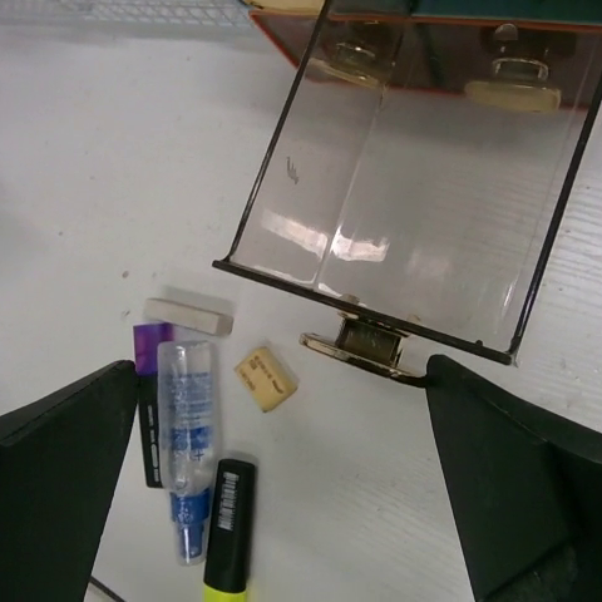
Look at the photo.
- Horizontally in the photo, is the path from the yellow eraser at [260, 370] to the white eraser at [162, 310] to the right or to the left?
- Left.
- The yellow eraser at [260, 370] narrower than 0.97 centimetres?
- No.
